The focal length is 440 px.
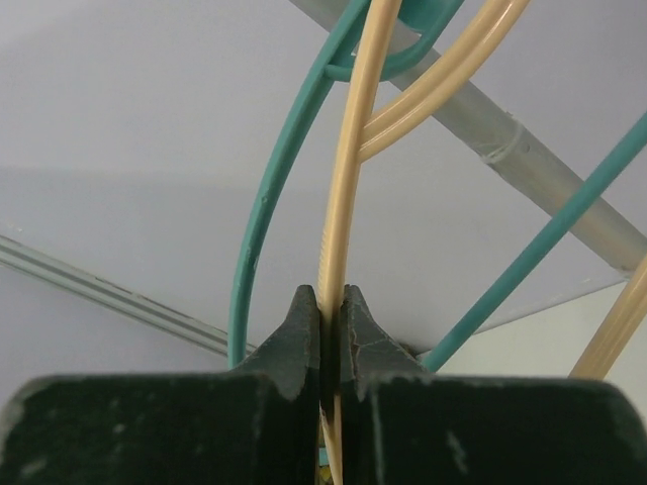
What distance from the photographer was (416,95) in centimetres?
11.2

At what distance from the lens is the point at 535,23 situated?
316 millimetres

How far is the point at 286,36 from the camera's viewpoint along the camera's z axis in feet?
1.186

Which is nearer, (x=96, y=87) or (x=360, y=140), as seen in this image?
(x=360, y=140)

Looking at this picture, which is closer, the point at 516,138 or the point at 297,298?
the point at 297,298

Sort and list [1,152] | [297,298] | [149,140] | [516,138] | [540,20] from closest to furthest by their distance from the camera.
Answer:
[297,298] → [516,138] → [540,20] → [149,140] → [1,152]

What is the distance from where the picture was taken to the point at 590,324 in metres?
0.507

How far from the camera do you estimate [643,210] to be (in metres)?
0.423

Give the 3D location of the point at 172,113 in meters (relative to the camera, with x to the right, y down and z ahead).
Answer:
(-0.152, -0.130, 0.446)

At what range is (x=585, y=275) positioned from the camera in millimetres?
510

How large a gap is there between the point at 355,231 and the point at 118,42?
1.029 ft

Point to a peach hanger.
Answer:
[347,182]

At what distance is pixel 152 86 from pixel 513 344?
539mm

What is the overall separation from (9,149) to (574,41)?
60.4 centimetres

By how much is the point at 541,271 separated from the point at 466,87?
42.0 cm

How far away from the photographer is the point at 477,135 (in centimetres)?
18.1

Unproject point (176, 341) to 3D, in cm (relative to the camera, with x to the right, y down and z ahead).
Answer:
(-26.6, 17.9, 79.7)

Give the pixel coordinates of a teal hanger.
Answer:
(264,222)

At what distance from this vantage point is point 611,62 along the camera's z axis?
1.062 ft
